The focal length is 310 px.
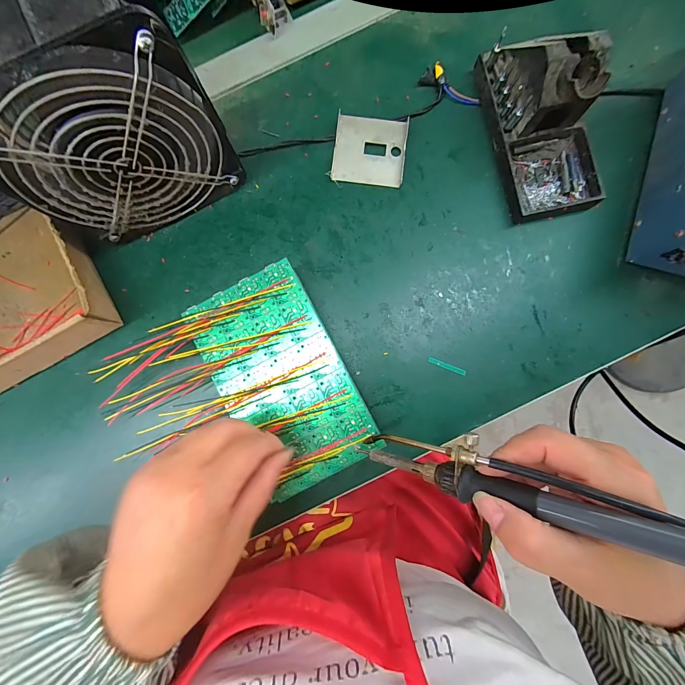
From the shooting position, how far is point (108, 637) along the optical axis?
147 mm

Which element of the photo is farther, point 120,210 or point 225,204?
point 225,204

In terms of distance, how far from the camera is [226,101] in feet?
1.028

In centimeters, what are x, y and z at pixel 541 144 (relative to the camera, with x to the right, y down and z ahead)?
(18.7, -18.6, 29.1)

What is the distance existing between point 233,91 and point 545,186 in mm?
321

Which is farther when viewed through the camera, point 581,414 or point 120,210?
point 581,414

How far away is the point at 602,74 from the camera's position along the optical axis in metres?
0.233

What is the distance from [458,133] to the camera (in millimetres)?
306

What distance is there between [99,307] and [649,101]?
0.556 metres

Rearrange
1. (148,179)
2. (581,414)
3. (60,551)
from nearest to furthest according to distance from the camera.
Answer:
1. (60,551)
2. (148,179)
3. (581,414)

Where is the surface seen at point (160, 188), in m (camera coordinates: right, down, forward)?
(-0.153, -0.129, 0.260)

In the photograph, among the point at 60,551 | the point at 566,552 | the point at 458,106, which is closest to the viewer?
the point at 566,552

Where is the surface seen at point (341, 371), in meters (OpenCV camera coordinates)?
(-0.001, 0.025, 0.260)

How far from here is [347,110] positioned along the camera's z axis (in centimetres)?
30.9

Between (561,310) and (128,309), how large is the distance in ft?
1.354

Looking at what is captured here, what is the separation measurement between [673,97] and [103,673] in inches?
22.82

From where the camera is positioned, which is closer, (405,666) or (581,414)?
(405,666)

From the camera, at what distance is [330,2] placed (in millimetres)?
326

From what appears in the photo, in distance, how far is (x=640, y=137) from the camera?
303 millimetres

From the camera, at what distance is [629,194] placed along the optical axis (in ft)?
0.970

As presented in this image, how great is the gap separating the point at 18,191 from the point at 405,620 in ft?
1.202

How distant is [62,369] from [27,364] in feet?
0.082

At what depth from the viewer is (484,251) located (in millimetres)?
294
